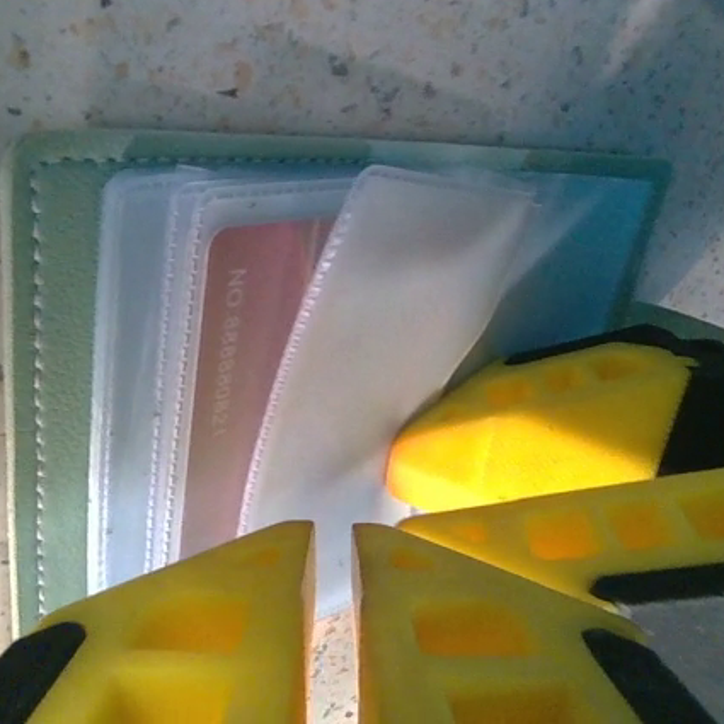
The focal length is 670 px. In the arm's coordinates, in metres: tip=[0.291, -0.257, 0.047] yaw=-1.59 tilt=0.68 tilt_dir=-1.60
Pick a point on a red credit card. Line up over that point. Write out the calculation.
Red credit card: pixel (258, 353)
Spot straight below the gripper: (211, 439)
Gap right in the picture ≈ 0.010 m
Gap up in the picture ≈ 0.014 m
Picture right, in the arm's axes = (cos(yaw), sin(yaw)) = (cos(-1.59), sin(-1.59)) = (-0.019, -1.000)
Picture up, in the arm's axes = (-sin(yaw), cos(yaw)) = (1.000, -0.019)
Move = gap right × picture right + gap up × picture up = 0.010 × (-0.019, -1.000) + 0.014 × (1.000, -0.019) = (0.014, -0.010) m
Goal = tip + move = (0.291, -0.257) + (0.014, -0.010) = (0.305, -0.267) m
Distance to move = √(0.014² + (-0.010)²) = 0.017 m
Already lined up (within 0.02 m)? 0.017 < 0.02, so yes
